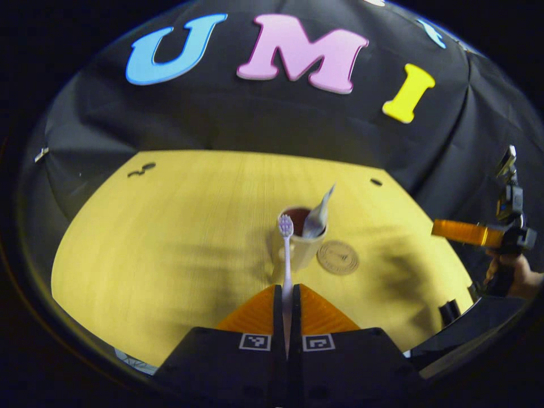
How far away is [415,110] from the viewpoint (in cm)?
43.9

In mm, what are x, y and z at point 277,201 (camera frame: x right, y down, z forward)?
(14, -7, 447)

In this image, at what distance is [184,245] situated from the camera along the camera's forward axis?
30.9 centimetres

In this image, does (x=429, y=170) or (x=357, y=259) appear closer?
(x=357, y=259)

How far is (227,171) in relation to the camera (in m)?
0.53

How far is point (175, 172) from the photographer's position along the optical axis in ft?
1.64

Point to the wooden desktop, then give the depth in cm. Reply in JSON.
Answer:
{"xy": [165, 226], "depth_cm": 33.5}

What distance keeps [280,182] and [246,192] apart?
0.369 ft

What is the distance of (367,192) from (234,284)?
0.51m

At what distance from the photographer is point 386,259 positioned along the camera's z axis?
12.71 inches

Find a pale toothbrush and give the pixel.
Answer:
[285, 249]

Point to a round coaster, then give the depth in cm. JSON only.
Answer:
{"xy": [338, 258], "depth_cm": 32.3}

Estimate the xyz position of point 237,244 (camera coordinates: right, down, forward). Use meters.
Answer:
(-0.066, 0.086, 0.331)

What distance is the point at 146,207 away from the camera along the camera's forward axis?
36.8 centimetres

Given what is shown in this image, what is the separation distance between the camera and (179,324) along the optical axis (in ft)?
0.62

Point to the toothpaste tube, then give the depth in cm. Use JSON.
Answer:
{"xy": [319, 215], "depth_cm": 23.8}

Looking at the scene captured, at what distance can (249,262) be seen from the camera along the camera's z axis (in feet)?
0.99

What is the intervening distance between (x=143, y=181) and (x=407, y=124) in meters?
0.95

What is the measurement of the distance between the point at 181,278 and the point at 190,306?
0.06 metres

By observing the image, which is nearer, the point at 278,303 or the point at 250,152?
the point at 278,303

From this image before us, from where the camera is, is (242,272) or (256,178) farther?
(256,178)
